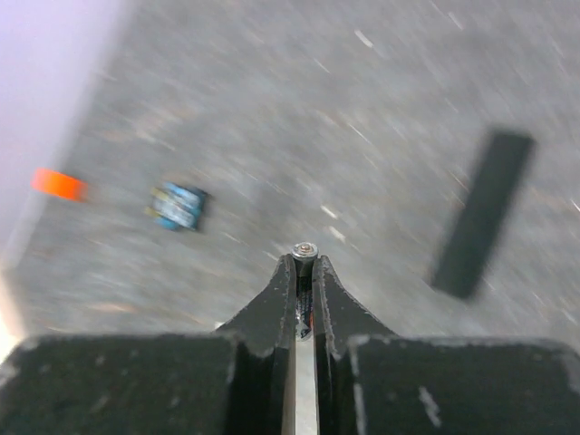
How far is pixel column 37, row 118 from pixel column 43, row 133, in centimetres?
2.7 cm
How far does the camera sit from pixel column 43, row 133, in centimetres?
70.5 cm
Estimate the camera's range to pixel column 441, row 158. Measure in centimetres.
35.4 cm
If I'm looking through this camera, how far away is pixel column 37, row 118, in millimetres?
691 mm
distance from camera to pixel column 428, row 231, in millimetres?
342 mm
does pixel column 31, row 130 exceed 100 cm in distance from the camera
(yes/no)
no
